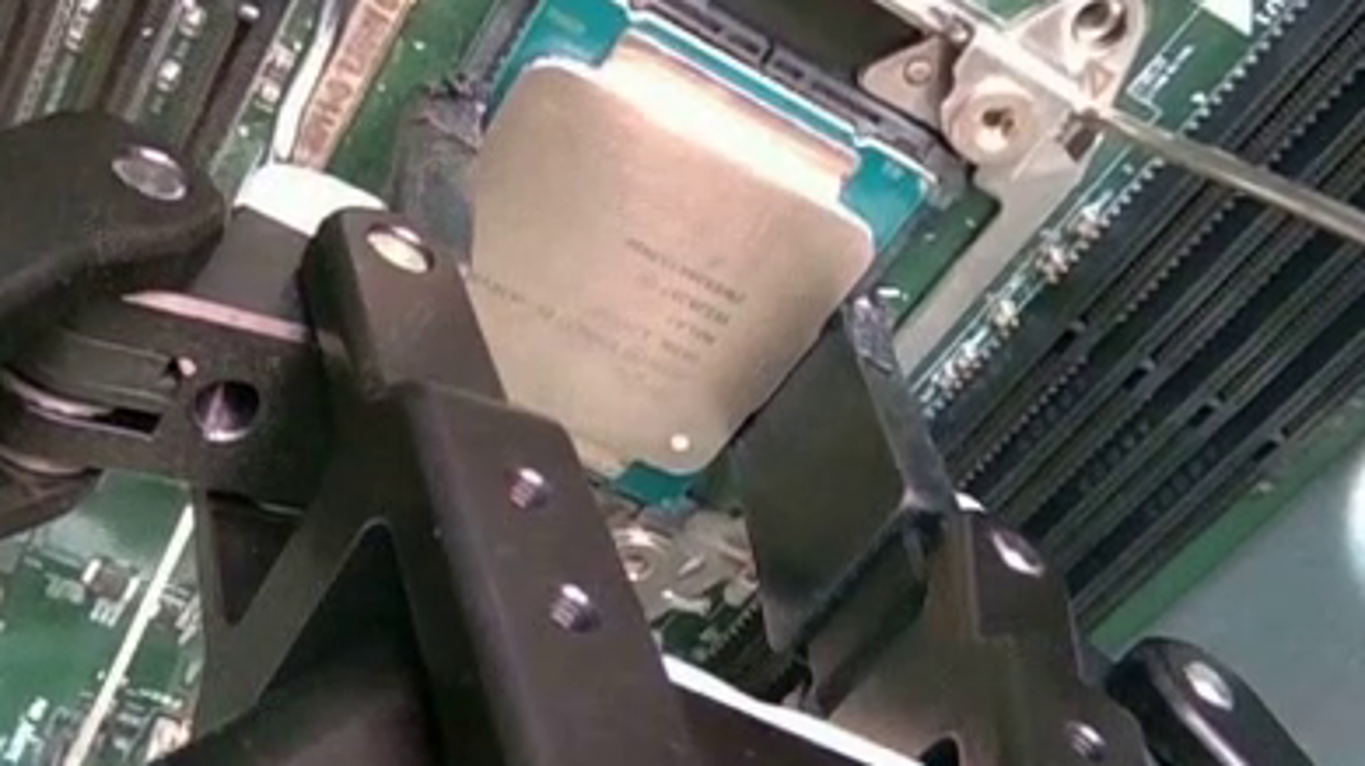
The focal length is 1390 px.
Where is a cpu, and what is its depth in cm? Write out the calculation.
Location: (673, 236)
Edge pixels: (476, 154), (811, 345)
Size in the image = sqrt((811 - 476)^2 + (345 - 154)^2) = 386 px
Physical size: about 4.2 cm
Distance = focal length * physical size / size in the image = 1390 * 4.2 / 386 = 15.1 cm
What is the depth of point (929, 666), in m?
0.109
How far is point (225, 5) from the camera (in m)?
0.139
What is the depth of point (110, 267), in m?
0.096
